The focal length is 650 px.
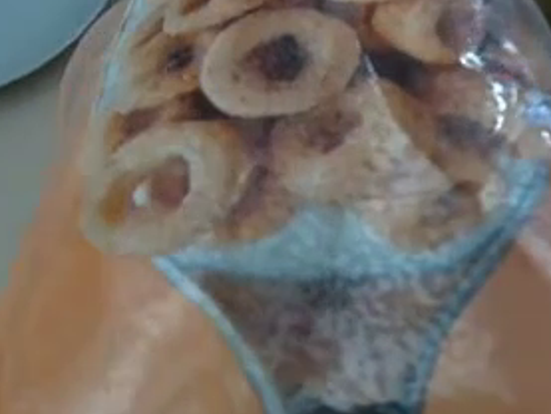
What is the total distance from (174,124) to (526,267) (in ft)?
0.14

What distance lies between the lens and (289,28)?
85mm

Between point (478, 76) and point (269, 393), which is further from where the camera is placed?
point (478, 76)

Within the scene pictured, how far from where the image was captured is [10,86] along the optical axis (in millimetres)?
395

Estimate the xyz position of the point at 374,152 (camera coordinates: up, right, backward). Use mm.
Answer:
(6, 10, -72)

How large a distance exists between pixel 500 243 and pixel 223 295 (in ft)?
0.09

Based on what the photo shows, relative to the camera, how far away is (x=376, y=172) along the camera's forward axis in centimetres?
7.0

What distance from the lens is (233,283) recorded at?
0.208ft

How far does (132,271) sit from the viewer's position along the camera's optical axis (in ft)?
0.21

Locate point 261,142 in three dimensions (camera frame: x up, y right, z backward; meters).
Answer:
(0.007, -0.002, -0.073)

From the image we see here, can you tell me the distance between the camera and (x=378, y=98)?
0.08 meters

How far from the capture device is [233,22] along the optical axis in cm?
8.8

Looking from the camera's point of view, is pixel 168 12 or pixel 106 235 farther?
pixel 168 12

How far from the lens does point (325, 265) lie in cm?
6.4

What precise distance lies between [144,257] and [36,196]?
1.129 ft

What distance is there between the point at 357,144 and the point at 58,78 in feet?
1.22

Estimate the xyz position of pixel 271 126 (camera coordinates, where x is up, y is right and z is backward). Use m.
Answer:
(0.009, -0.001, -0.074)

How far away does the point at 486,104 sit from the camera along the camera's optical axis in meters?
0.08
